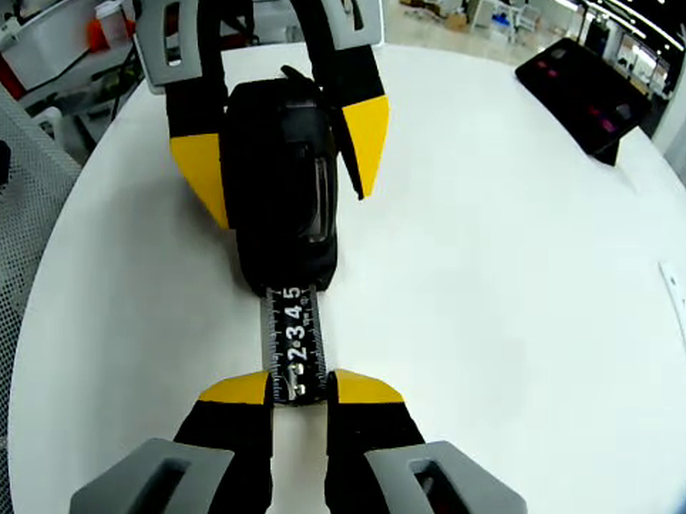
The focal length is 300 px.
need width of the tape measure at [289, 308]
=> 2.3 cm.
